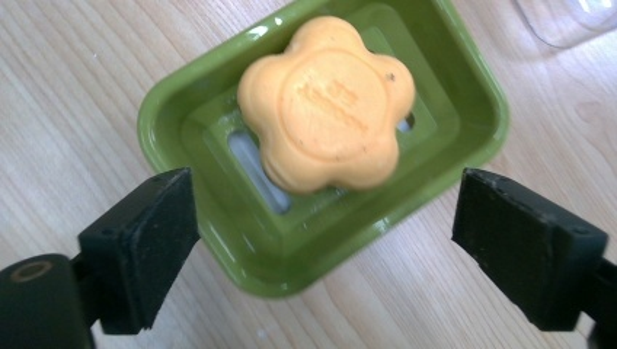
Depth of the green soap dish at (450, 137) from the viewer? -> 138 mm
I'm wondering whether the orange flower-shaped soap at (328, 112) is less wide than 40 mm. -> No
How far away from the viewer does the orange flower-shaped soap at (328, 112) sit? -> 105 mm
